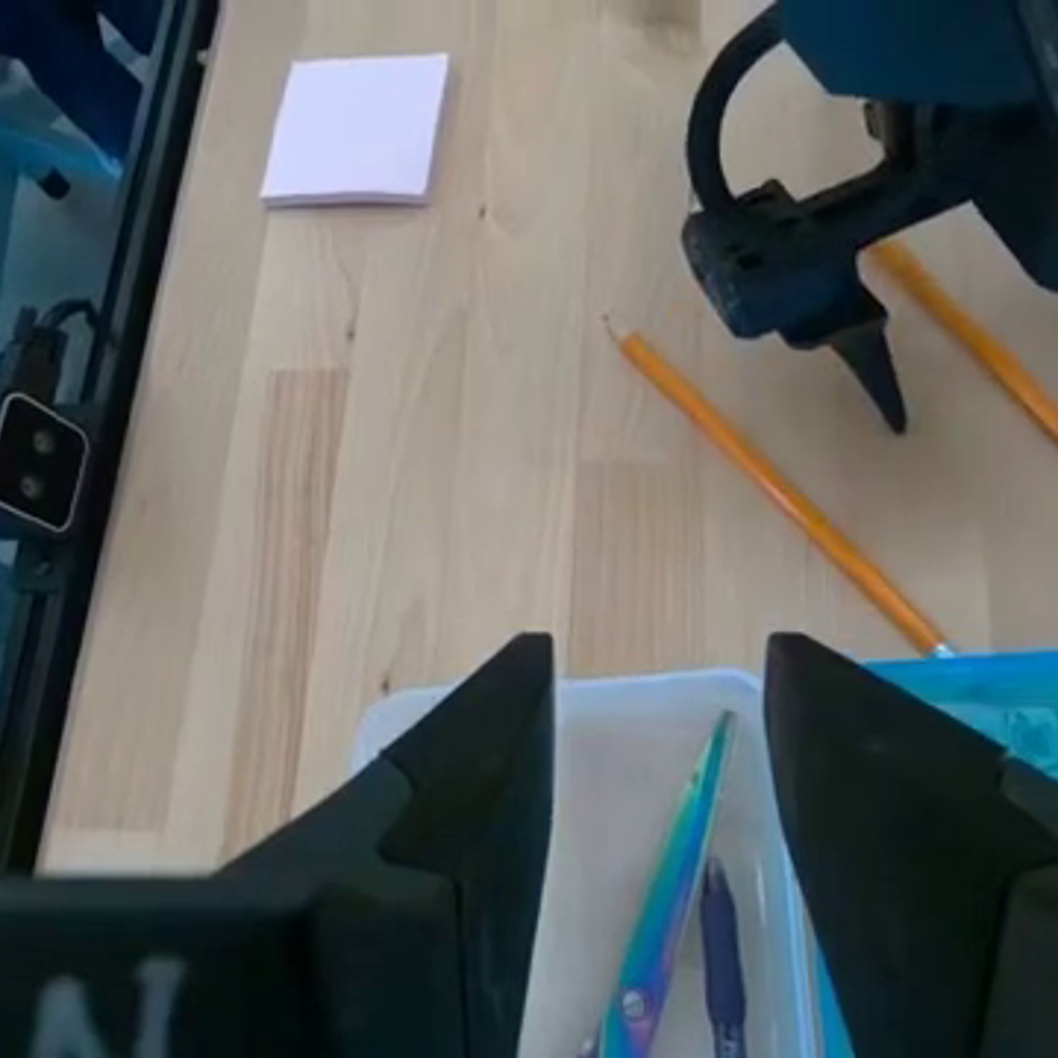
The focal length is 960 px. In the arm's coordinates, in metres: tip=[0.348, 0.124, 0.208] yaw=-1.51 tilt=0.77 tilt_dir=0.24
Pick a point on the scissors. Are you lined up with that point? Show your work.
Scissors: at (642, 1000)
Going straight down, the gripper lands at: (711, 841)
Offset right in the picture ≈ -0.023 m
Offset up in the picture ≈ -0.046 m
Picture right, in the arm's axes = (cos(yaw), sin(yaw)) = (cos(-1.51), sin(-1.51)) = (0.061, -0.998)
Picture up, in the arm's axes = (-sin(yaw), cos(yaw)) = (0.998, 0.061)
Move = offset right · picture right + offset up · picture up = -0.023 · (0.061, -0.998) + (-0.046) · (0.998, 0.061) = (-0.047, 0.020) m
Target = tip + move = (0.348, 0.124) + (-0.047, 0.020) = (0.301, 0.144) m
Distance to move = √((-0.047)² + 0.020²) = 0.051 m
Lined up (within 0.02 m)? 0.051 ≥ 0.02, so no
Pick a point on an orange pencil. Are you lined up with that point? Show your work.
Orange pencil: at (636, 348)
Going straight down, the gripper lands at: (711, 841)
Offset right in the picture ≈ -0.018 m
Offset up in the picture ≈ 0.180 m
Picture right, in the arm's axes = (cos(yaw), sin(yaw)) = (cos(-1.51), sin(-1.51)) = (0.061, -0.998)
Picture up, in the arm's axes = (-sin(yaw), cos(yaw)) = (0.998, 0.061)
Move = offset right · picture right + offset up · picture up = -0.018 · (0.061, -0.998) + 0.180 · (0.998, 0.061) = (0.179, 0.029) m
Target = tip + move = (0.348, 0.124) + (0.179, 0.029) = (0.527, 0.153) m
Distance to move = √(0.179² + 0.029²) = 0.181 m
Lined up (within 0.02 m)? 0.181 ≥ 0.02, so no
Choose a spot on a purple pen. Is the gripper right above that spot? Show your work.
Purple pen: at (727, 1003)
Going straight down, the gripper lands at: (711, 841)
Offset right in the picture ≈ 0.002 m
Offset up in the picture ≈ -0.046 m
Picture right, in the arm's axes = (cos(yaw), sin(yaw)) = (cos(-1.51), sin(-1.51)) = (0.061, -0.998)
Picture up, in the arm's axes = (-sin(yaw), cos(yaw)) = (0.998, 0.061)
Move = offset right · picture right + offset up · picture up = 0.002 · (0.061, -0.998) + (-0.046) · (0.998, 0.061) = (-0.046, -0.005) m
Target = tip + move = (0.348, 0.124) + (-0.046, -0.005) = (0.302, 0.119) m
Distance to move = √((-0.046)² + (-0.005)²) = 0.046 m
Lined up (within 0.02 m)? 0.046 ≥ 0.02, so no
